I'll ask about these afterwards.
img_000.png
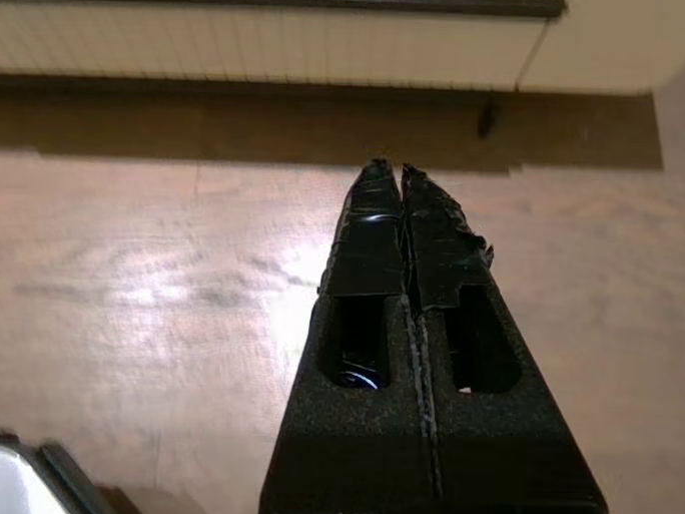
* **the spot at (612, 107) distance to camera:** 79.3 cm
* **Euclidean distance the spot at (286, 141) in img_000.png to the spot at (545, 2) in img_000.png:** 36.5 cm
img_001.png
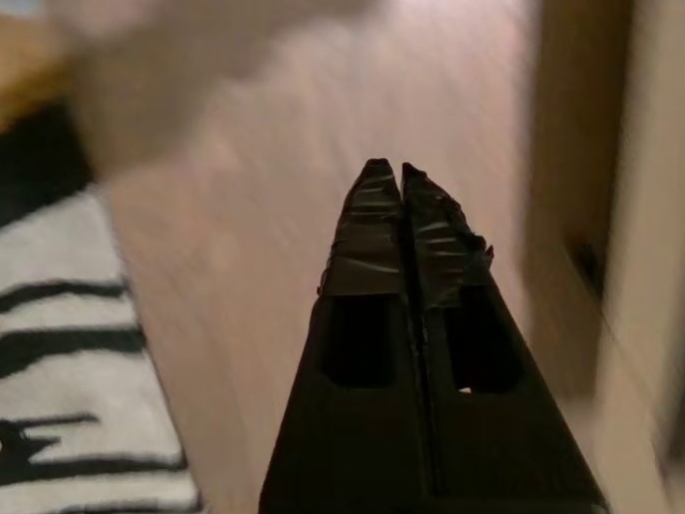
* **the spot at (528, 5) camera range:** 53.1 cm
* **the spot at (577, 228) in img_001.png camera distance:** 63.3 cm
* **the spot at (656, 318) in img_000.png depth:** 71.5 cm
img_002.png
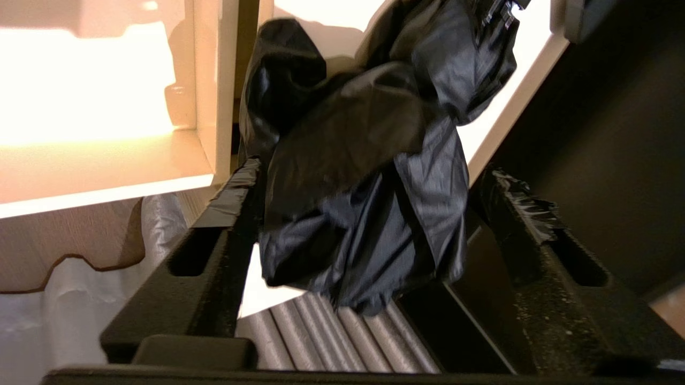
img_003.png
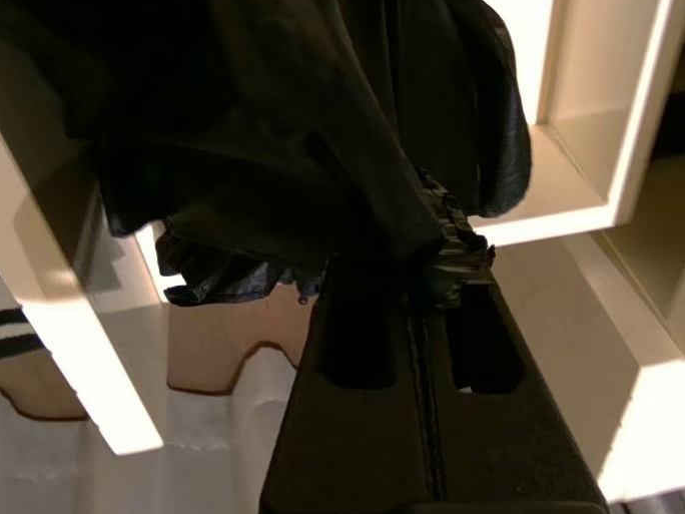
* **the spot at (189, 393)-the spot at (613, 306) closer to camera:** the spot at (613, 306)
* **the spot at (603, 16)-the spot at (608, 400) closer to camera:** the spot at (603, 16)
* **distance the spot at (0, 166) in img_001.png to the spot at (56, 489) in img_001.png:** 41.3 cm
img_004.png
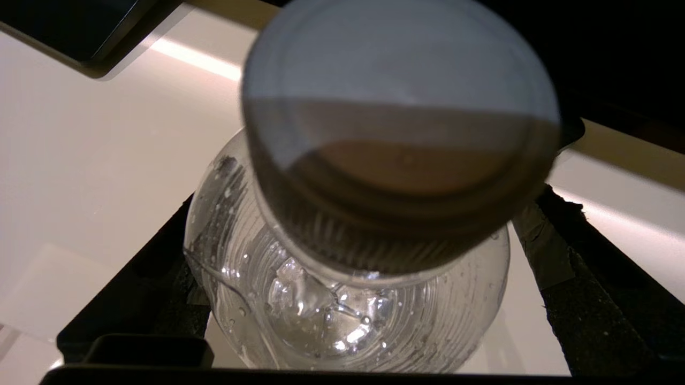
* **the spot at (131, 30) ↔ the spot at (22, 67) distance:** 8.0 cm
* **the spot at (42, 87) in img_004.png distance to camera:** 24.2 cm
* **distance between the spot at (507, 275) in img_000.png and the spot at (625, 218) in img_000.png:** 16.0 cm
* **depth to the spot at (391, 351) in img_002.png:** 69.6 cm
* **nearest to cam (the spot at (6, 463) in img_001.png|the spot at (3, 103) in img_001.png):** the spot at (3, 103) in img_001.png
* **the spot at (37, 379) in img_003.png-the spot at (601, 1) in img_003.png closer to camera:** the spot at (601, 1) in img_003.png
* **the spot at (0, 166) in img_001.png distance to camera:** 57.2 cm
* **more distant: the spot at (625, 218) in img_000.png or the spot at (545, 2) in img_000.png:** the spot at (625, 218) in img_000.png
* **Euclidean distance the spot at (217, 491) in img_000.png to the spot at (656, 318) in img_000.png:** 50.1 cm
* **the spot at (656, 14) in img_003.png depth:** 20.4 cm
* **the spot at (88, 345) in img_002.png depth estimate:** 69.8 cm
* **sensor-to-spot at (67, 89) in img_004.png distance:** 24.3 cm
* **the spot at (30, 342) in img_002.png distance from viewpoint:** 67.5 cm
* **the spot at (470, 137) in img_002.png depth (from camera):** 37.1 cm
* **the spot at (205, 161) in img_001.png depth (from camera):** 58.5 cm
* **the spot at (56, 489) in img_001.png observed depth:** 77.6 cm
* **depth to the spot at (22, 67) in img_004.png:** 24.3 cm
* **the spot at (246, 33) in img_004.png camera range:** 25.4 cm
